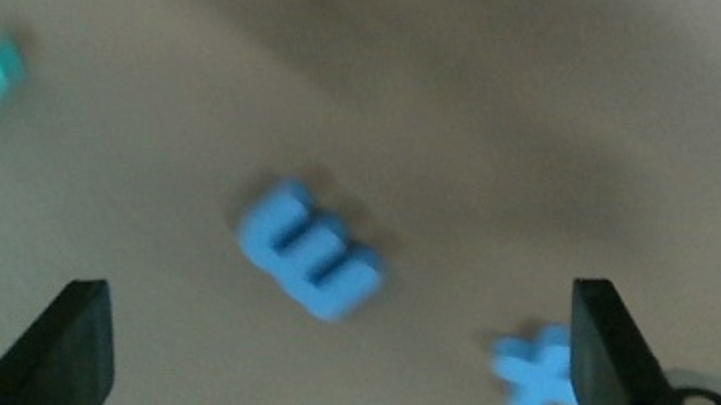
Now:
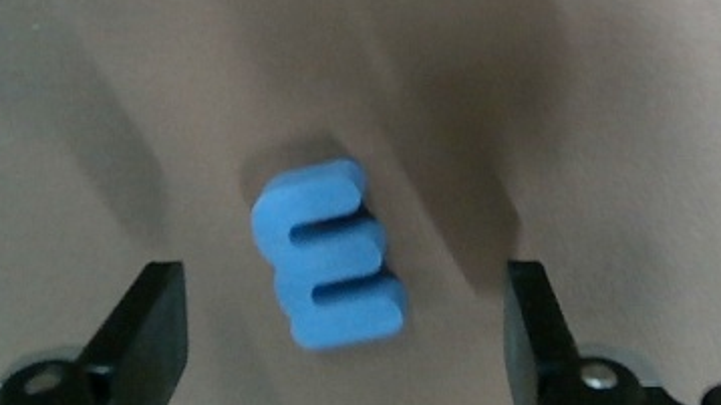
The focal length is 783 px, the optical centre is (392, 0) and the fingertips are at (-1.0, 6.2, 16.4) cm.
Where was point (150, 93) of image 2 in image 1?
[131, 177]
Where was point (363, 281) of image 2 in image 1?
[340, 258]
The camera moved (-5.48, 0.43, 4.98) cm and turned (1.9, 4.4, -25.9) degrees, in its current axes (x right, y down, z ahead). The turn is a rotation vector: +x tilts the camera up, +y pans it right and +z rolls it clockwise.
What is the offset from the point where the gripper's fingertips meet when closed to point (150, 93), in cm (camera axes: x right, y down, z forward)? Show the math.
In image 1: (131, 177)
Lens distortion: small
Without the rotation = (131, 177) rotated by (-1.9, -4.4, 25.9) degrees = (3, 59)
Shift in x = 3 - 150 = -147 px
Pixels from centre = 3 - 392 = -389 px
Depth = (focal length * move right - pixels from centre * move ahead) / shift = (783 * (-5.48) - (-389) * 4.98) / (-147) = (-4290.84 - (-1937.22)) / (-147) = -2353.62 / (-147) = 16.0 cm
Right of the camera = (x - centre x) * depth / focal length = (150 - 392) * 16.0 / 783 = -4.9 cm
Down from the camera = (y - centre y) * depth / focal length = (93 - 0) * 16.0 / 783 = 1.9 cm
From the fingertips = (right, down, depth) - fingertips = (-4.9, 1.9, 16.0) - (-1.0, 6.2, 16.4) = (-3.9, -4.3, -0.4) cm
Is that point where the fingertips would close? no
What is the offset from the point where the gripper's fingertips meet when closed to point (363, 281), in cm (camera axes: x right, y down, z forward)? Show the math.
In image 1: (340, 258)
Lens distortion: small
Without the rotation = (340, 258) rotated by (-1.9, -4.4, 25.9) degrees = (164, 226)
Shift in x = 164 - 363 = -199 px
Pixels from centre = 164 - 392 = -228 px
Depth = (focal length * move right - pixels from centre * move ahead) / shift = (783 * (-5.48) - (-228) * 4.98) / (-199) = (-4290.84 - (-1135.44)) / (-199) = -3155.4 / (-199) = 15.9 cm
Right of the camera = (x - centre x) * depth / focal length = (363 - 392) * 15.9 / 783 = -0.6 cm
Down from the camera = (y - centre y) * depth / focal length = (281 - 0) * 15.9 / 783 = 5.7 cm
From the fingertips = (right, down, depth) - fingertips = (-0.6, 5.7, 15.9) - (-1.0, 6.2, 16.4) = (0.4, -0.5, -0.5) cm
Is that point where the fingertips would close? yes
